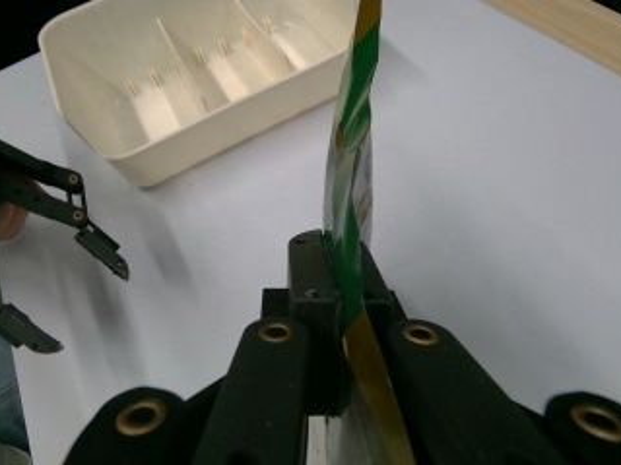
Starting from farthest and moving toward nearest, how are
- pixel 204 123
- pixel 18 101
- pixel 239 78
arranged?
pixel 18 101, pixel 239 78, pixel 204 123

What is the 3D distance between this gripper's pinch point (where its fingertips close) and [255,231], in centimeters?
20.8

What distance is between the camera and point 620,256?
27.1 centimetres

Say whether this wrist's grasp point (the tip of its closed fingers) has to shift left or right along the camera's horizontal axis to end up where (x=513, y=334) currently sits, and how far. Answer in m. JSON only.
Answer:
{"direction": "right", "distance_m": 0.118}

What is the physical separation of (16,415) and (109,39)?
0.364m

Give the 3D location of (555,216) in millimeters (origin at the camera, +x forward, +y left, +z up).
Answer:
(290, -162, 11)

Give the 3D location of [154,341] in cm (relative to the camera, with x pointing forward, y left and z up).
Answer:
(28.2, 10.7, -7.5)

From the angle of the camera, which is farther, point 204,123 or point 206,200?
point 206,200

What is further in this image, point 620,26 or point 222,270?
point 620,26

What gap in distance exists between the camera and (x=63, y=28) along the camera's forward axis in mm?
335

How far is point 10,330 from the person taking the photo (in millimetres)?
214

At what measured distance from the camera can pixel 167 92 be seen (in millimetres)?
404

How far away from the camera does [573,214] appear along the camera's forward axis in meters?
0.289

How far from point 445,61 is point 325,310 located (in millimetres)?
364

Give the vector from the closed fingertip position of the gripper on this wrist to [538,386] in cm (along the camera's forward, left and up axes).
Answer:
(12.7, -12.4, -7.8)

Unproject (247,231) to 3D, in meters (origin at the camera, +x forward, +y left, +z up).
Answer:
(0.317, 0.048, 0.001)

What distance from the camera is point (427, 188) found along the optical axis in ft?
1.031

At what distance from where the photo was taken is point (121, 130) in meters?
0.377

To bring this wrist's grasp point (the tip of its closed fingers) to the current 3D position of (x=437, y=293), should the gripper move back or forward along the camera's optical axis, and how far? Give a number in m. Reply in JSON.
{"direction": "forward", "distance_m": 0.161}

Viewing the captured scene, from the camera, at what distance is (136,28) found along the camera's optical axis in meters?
0.366

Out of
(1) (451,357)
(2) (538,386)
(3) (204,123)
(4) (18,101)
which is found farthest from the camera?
(4) (18,101)

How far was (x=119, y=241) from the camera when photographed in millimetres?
328

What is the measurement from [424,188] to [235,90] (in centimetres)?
20.1

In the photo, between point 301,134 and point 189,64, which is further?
point 189,64

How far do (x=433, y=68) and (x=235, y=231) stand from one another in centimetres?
22.6

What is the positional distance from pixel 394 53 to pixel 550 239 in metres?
0.217

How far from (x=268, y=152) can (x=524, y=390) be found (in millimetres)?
246
